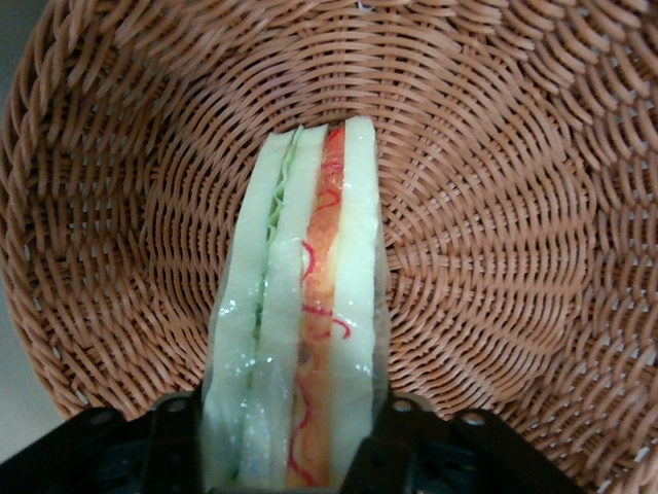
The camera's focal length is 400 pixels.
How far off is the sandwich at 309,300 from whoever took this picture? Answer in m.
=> Close to 0.121 m.
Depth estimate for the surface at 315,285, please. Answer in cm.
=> Maybe 12.3 cm.
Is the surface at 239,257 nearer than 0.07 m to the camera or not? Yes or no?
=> No.
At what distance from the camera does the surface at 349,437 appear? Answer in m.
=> Roughly 0.109 m.
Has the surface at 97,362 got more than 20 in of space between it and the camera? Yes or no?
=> No.
